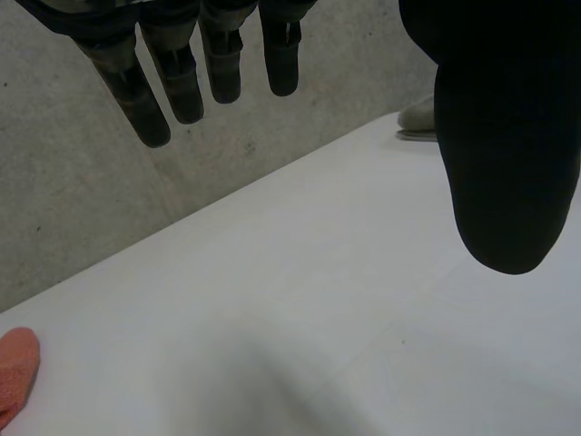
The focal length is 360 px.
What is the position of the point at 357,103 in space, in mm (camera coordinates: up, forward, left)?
(307, 924, -171)

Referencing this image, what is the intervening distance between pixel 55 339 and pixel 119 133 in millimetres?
366

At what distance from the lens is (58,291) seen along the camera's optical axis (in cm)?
58.8

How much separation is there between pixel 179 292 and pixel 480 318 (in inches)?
13.08

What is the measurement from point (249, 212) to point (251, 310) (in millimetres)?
287

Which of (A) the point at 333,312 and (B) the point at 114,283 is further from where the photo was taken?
(B) the point at 114,283

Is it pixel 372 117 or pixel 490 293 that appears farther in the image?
pixel 372 117

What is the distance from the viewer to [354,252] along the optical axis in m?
0.392

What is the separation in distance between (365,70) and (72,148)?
700 mm

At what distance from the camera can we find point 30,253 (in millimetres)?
597

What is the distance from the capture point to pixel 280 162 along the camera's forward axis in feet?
2.729

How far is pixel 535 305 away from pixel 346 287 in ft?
0.495

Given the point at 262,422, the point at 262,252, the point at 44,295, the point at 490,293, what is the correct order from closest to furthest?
the point at 262,422 < the point at 490,293 < the point at 262,252 < the point at 44,295

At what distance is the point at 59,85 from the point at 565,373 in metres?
0.724

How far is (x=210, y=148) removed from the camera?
28.91 inches

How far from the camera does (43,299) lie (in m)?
0.578

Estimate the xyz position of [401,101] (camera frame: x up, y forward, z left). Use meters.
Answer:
(0.342, 1.013, -0.315)

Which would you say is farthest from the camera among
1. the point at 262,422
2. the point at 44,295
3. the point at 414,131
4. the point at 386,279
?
the point at 414,131

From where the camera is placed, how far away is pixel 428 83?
3.480 feet

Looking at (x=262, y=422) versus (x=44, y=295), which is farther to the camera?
(x=44, y=295)

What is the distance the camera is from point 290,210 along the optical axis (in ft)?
1.856

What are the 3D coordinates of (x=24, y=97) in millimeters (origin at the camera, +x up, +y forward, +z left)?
(194, 556, 421)

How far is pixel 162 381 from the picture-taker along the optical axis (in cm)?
30.5
